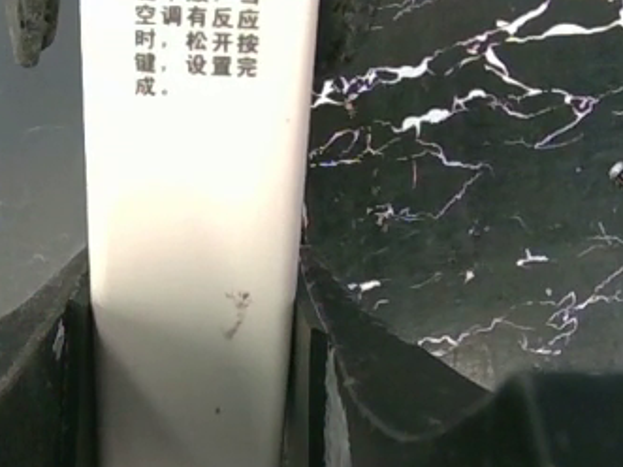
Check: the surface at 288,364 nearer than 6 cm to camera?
No.
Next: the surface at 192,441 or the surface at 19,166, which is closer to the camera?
The surface at 192,441.
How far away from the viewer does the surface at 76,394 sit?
10.9 cm.
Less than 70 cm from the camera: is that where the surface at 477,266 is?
Yes.
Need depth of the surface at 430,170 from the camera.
48.8 cm.
